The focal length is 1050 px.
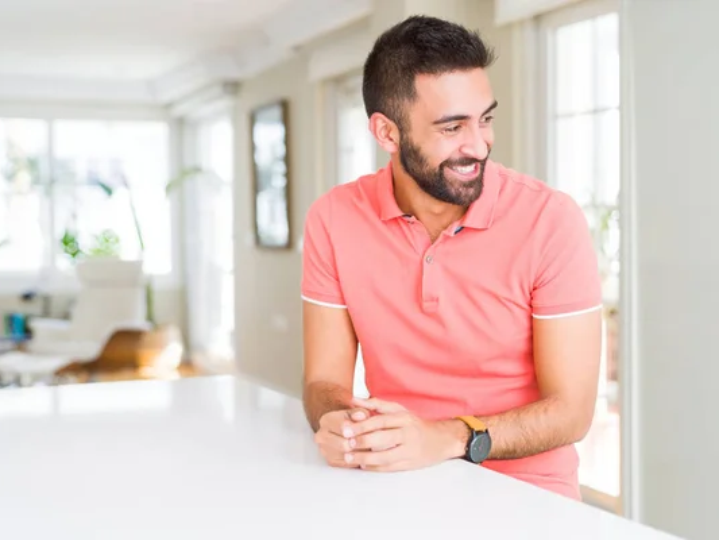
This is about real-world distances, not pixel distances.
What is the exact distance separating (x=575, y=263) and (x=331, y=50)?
4708mm

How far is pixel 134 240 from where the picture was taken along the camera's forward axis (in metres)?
10.1

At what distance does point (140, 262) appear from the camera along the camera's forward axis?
8.07 meters

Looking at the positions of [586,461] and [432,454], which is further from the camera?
[586,461]

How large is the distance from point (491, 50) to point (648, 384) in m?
1.93

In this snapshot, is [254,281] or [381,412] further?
[254,281]

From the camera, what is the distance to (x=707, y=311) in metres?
3.22

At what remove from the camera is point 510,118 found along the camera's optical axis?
4.46 metres

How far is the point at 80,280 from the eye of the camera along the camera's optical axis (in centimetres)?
820

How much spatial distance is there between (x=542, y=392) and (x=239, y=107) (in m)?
6.89

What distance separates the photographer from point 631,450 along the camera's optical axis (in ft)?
11.8

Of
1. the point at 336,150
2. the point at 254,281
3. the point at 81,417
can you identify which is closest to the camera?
the point at 81,417

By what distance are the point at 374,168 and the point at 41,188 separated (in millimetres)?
4839

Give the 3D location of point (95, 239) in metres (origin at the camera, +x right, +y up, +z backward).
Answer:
(-2.47, 0.28, -9.87)

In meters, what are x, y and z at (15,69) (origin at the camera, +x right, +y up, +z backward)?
(-2.99, 1.74, -9.17)

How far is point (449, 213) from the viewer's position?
1924mm

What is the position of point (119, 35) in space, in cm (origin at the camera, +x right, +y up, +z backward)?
(-171, 166, -750)

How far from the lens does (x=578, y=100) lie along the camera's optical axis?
13.8 feet

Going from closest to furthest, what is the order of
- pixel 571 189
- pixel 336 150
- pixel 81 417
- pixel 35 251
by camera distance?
pixel 81 417 < pixel 571 189 < pixel 336 150 < pixel 35 251

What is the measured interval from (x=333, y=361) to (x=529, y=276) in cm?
42

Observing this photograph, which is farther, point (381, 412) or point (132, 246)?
point (132, 246)

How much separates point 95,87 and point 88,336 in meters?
2.84

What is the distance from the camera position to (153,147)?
1018cm
